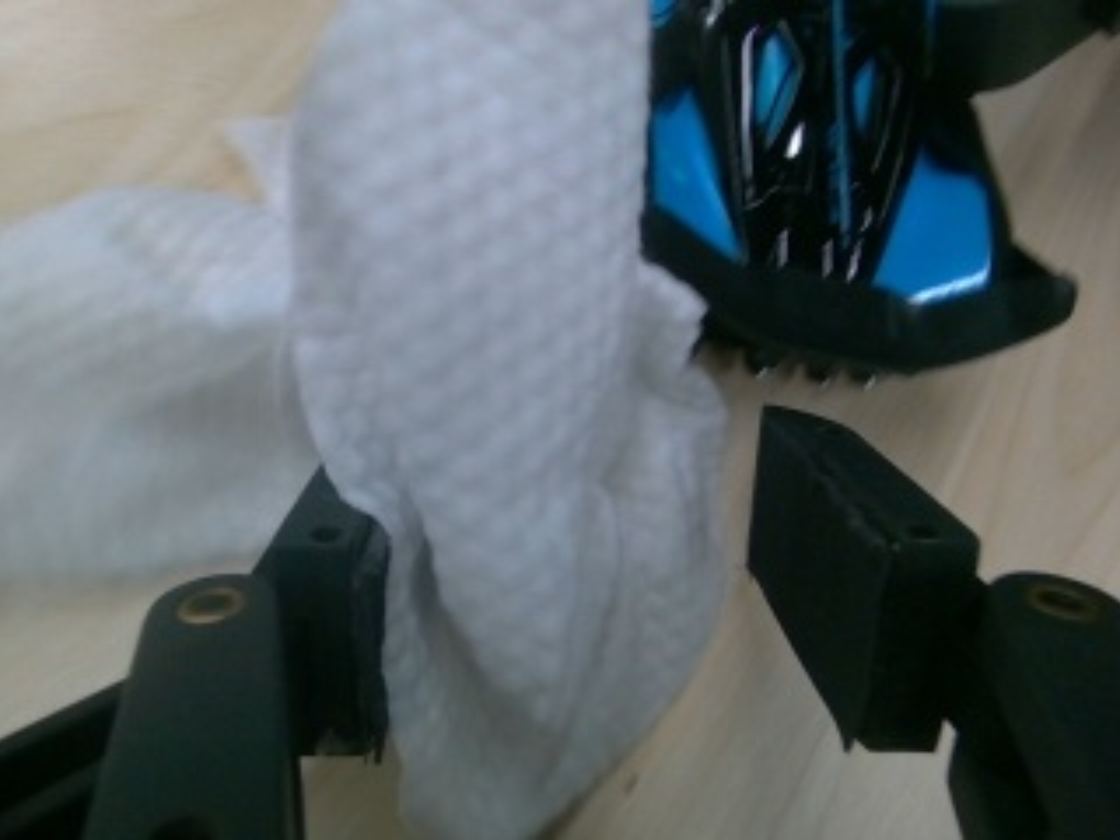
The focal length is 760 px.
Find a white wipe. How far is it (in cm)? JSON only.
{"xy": [477, 404], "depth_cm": 7.3}
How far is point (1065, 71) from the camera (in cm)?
17.4
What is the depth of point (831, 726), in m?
0.112
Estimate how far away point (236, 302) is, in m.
0.092
